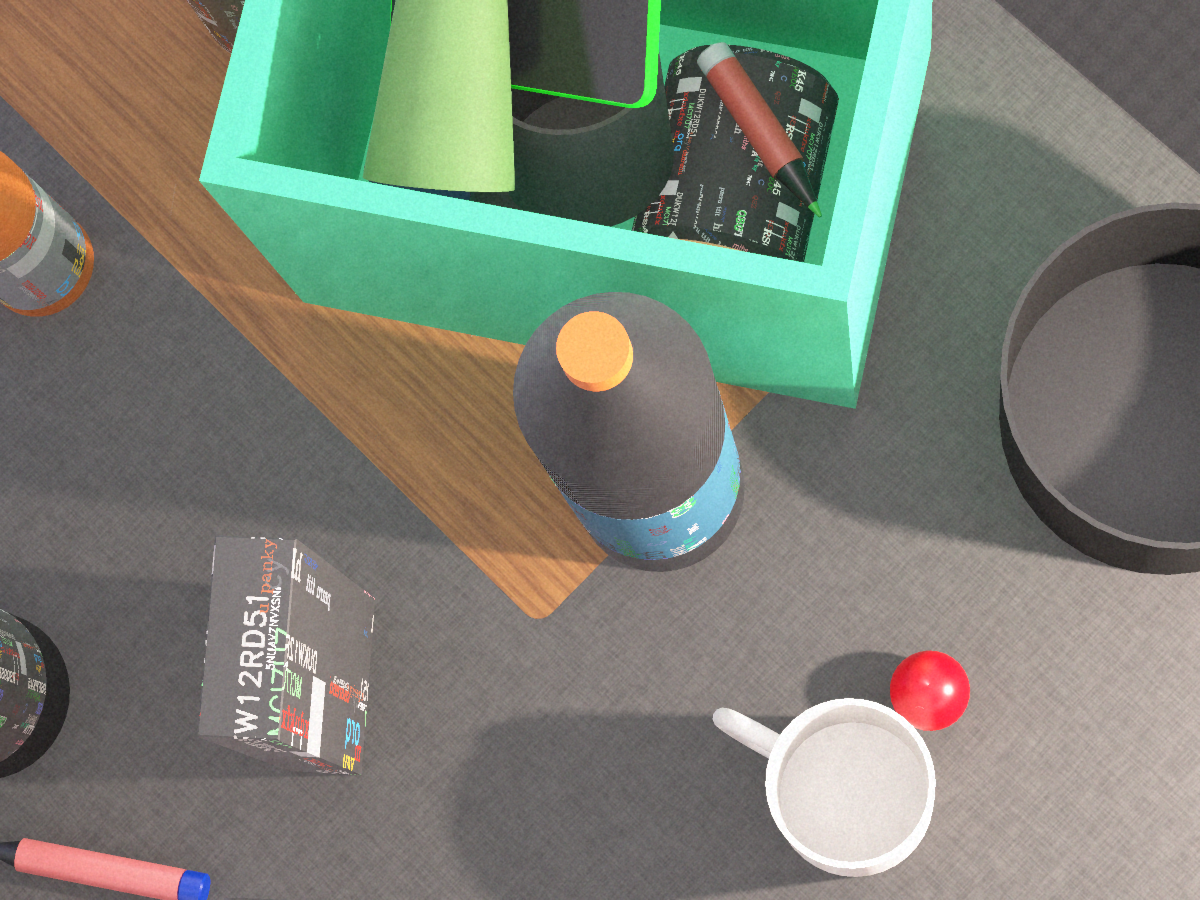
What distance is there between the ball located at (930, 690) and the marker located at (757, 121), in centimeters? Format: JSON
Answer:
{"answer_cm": 29}
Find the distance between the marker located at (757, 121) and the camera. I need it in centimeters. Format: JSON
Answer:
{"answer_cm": 132}
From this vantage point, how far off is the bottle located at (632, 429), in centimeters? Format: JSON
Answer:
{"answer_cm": 114}
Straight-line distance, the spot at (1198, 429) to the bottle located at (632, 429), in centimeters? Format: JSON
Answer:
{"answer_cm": 37}
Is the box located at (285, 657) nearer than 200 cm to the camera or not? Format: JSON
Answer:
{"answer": true}
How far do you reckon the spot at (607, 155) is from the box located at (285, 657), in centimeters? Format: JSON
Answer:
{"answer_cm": 28}
